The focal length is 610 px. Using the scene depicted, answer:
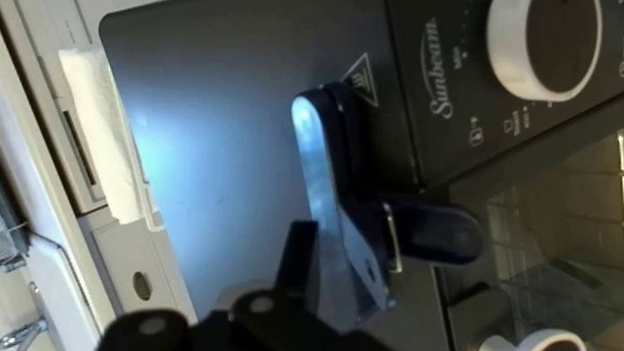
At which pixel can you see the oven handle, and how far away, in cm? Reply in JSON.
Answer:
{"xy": [549, 343], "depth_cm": 16.2}

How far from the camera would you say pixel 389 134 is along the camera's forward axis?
0.17 m

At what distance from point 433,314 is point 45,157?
1.25m

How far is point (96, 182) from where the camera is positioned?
4.451ft

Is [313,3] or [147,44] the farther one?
[147,44]

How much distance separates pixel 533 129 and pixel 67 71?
0.36 meters

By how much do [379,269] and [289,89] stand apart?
0.07 m

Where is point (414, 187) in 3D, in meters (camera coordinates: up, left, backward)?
(-0.004, -0.030, -0.175)

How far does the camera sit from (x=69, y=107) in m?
1.32

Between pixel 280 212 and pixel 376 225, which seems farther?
pixel 280 212

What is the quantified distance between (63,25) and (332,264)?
1247 mm

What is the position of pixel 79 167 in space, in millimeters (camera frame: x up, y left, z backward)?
(17, 486, -1334)

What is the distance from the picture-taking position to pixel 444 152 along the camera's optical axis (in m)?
0.17

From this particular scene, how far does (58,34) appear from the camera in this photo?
4.216ft

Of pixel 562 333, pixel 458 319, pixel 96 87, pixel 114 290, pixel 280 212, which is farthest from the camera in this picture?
pixel 114 290

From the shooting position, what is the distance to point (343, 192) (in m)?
0.18

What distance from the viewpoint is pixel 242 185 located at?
0.26 metres

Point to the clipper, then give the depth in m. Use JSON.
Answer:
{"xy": [367, 217], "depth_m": 0.171}

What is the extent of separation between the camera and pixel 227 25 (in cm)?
22.1
